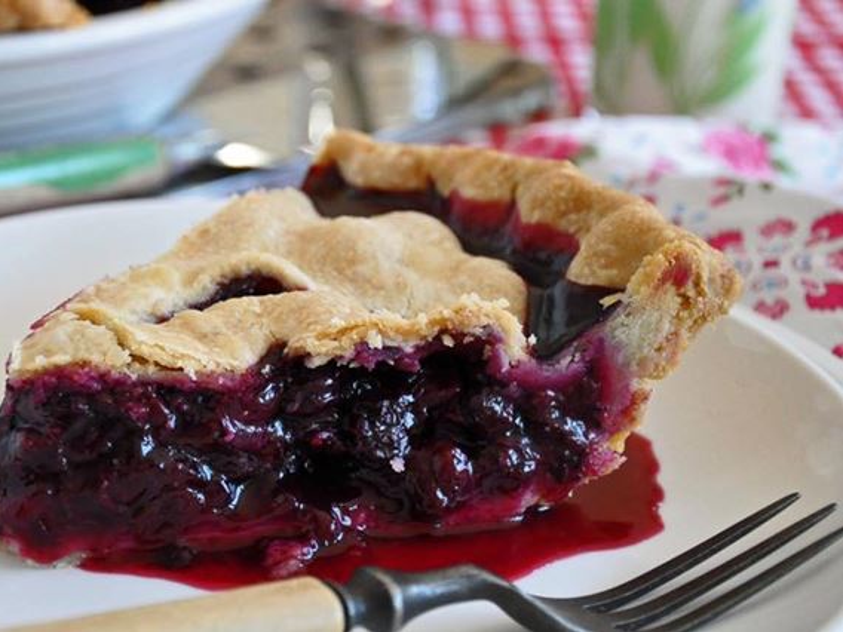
The depth at the fork tine at 683,561 is 34.6 centimeters.
The longest measurement of the top pie crust at 389,273 is around 11.6 centimeters.
In the real scene, the top pie crust at 389,273 and the fork tine at 683,561 are separated by 7.2 centimeters, point to point.
